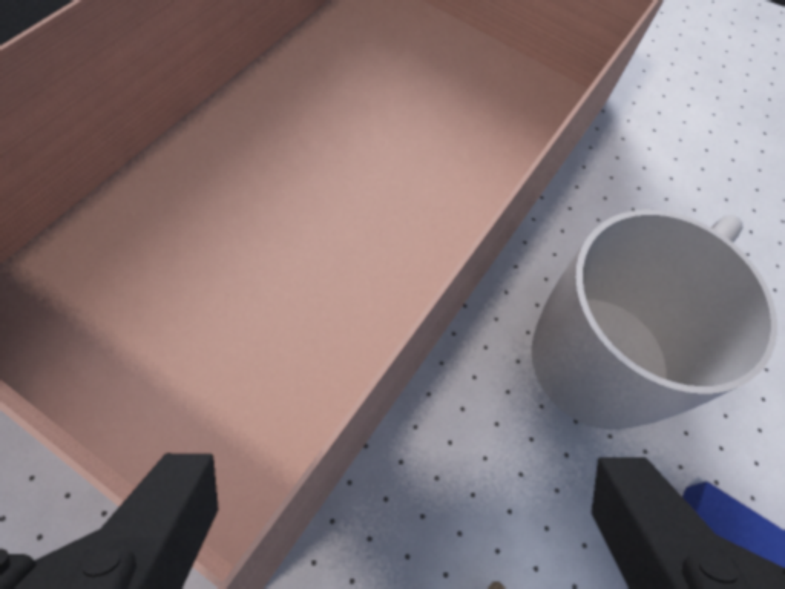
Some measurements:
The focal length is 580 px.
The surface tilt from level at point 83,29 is 90°.
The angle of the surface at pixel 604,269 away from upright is 5°.
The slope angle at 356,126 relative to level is 0°.
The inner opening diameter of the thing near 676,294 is 7cm.
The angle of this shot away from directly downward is 28°.
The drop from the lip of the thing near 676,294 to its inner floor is 7cm.
